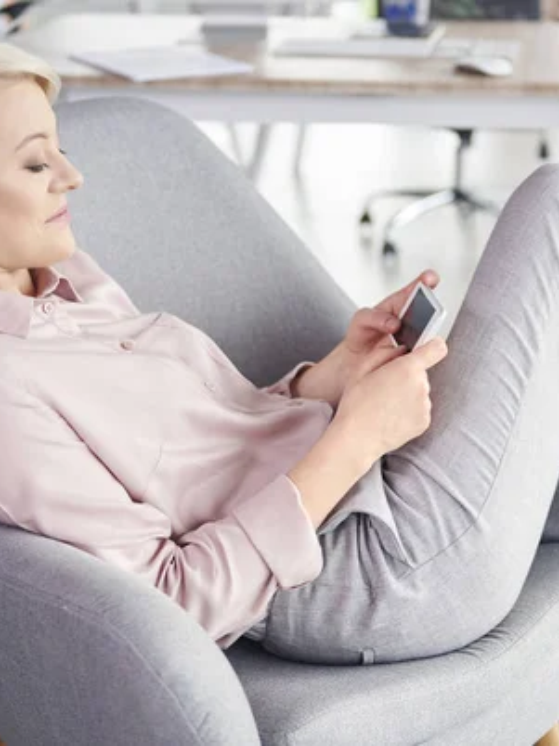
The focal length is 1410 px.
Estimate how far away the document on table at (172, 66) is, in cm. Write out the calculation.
Edges: (70, 55), (251, 70)
Actual size ≈ 33.3 cm
Apparent size = √((251 - 70)² + (70 - 55)²) = 182 px
Depth = focal length × actual size / apparent size = 1410 × 33.3 / 182 = 258.0 cm
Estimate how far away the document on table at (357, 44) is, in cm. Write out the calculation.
Edges: (271, 52), (441, 39)
Actual size ≈ 33.3 cm
Apparent size = √((441 - 271)² + (52 - 39)²) = 170 px
Depth = focal length × actual size / apparent size = 1410 × 33.3 / 170 = 276.2 cm
